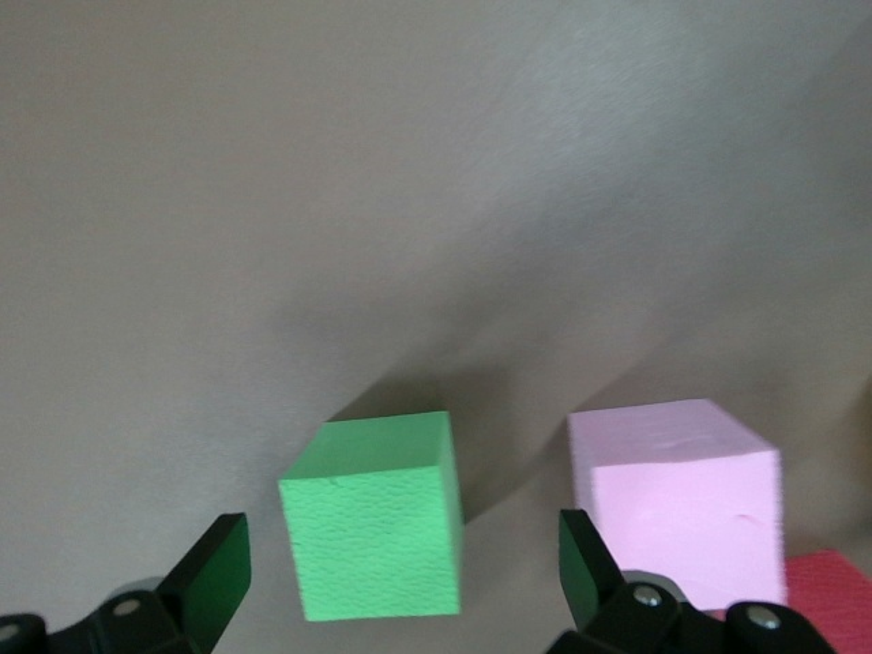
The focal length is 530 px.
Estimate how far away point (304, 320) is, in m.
0.246
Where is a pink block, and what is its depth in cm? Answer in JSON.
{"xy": [676, 483], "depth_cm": 18.6}
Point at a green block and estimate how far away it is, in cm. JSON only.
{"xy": [371, 497], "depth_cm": 19.3}
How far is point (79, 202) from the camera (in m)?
0.247
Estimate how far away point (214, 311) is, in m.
0.249
